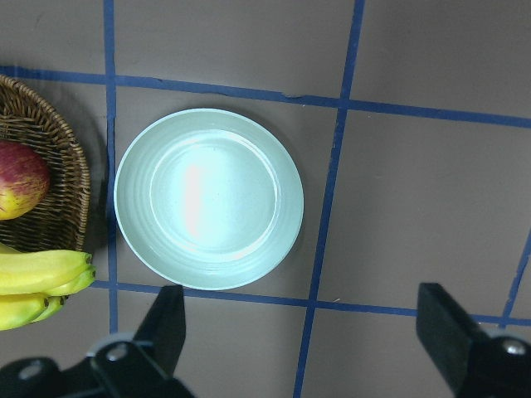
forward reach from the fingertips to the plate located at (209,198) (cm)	26.4
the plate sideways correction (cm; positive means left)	+8.6
